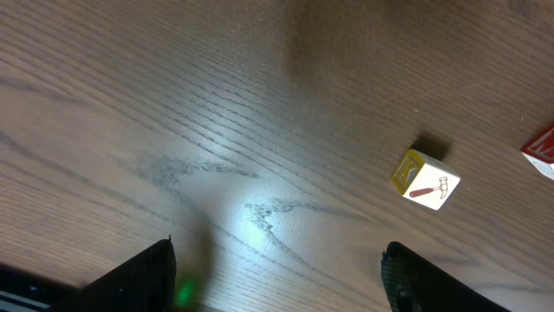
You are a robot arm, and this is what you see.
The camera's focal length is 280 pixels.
am I lined up on the white-faced block at x=426, y=180 to within 4.9 cm
no

Would a 24 cm advance of the TCP along its approach vector fall short of the white-faced block at x=426, y=180?
no

